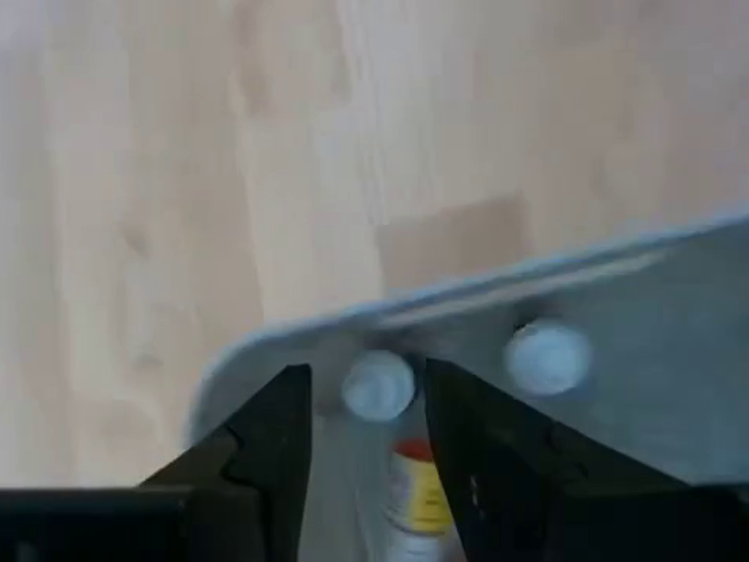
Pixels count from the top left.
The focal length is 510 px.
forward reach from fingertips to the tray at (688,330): 2.7 centimeters
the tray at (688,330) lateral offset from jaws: Right: 9.0 centimeters
